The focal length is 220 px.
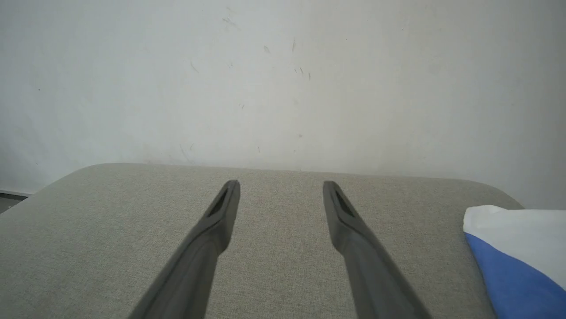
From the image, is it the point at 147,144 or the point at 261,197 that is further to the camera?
the point at 147,144

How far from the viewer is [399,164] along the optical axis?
0.562m

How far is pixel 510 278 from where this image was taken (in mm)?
219

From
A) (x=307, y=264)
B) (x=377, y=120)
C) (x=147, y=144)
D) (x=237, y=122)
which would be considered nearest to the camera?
(x=307, y=264)

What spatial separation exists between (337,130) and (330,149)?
58 millimetres

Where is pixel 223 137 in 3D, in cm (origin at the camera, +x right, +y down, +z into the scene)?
(-16.7, -6.1, 64.1)

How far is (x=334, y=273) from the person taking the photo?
0.262m

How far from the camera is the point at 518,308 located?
0.194 m

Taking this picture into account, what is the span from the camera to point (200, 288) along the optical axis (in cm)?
6.6

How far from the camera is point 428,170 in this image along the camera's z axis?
553 millimetres

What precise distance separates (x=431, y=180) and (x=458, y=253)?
214mm

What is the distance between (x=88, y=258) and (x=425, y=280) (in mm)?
447

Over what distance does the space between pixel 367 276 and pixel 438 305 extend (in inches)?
9.83

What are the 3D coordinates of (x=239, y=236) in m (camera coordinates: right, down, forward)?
(-0.060, 0.114, 0.318)

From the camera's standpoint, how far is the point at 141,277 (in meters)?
0.272

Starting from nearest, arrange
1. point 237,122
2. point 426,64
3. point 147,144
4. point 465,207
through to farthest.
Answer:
point 465,207, point 426,64, point 237,122, point 147,144

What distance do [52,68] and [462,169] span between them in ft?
3.980

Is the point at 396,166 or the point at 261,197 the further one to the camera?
the point at 396,166

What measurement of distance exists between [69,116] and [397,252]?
103.3 cm

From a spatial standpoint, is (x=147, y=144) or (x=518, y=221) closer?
(x=518, y=221)

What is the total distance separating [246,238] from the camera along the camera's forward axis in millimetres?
314

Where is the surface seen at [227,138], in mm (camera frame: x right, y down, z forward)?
(-157, -59, 639)

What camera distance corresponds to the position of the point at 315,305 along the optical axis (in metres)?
0.233
